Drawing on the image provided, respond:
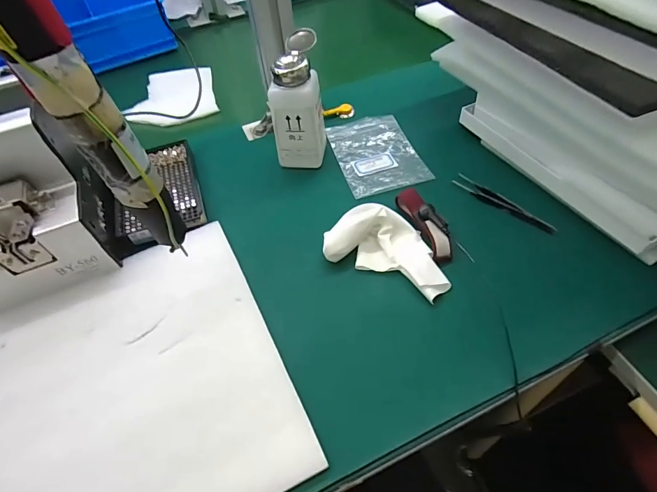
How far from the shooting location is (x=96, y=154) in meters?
0.242

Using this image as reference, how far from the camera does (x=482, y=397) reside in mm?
302

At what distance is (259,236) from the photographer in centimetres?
41.7

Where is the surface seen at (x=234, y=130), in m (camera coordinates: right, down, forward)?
(-0.129, -0.159, 0.537)

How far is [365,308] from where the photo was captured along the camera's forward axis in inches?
14.15

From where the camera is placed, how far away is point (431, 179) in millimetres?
447

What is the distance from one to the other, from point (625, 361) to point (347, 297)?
0.823ft

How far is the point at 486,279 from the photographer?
0.362 metres

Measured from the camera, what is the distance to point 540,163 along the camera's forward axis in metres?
0.421

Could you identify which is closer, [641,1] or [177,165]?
[641,1]

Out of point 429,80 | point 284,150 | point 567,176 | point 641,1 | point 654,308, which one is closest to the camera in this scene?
point 641,1

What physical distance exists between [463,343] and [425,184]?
0.625ft

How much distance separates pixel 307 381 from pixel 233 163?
0.970ft

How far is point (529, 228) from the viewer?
39.2 cm

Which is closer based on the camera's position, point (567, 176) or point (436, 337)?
point (436, 337)

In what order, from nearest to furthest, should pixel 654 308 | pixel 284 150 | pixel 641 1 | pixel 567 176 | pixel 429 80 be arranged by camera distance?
pixel 641 1
pixel 654 308
pixel 567 176
pixel 284 150
pixel 429 80

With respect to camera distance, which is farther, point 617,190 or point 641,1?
point 617,190

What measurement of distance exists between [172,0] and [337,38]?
38.4 cm

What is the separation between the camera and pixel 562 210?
40.7 centimetres

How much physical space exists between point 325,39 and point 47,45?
2.950 ft

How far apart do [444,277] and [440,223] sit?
57 millimetres

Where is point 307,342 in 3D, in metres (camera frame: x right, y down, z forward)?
(-0.018, 0.083, 0.339)

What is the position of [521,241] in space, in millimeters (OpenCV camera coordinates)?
(190, -4, 385)
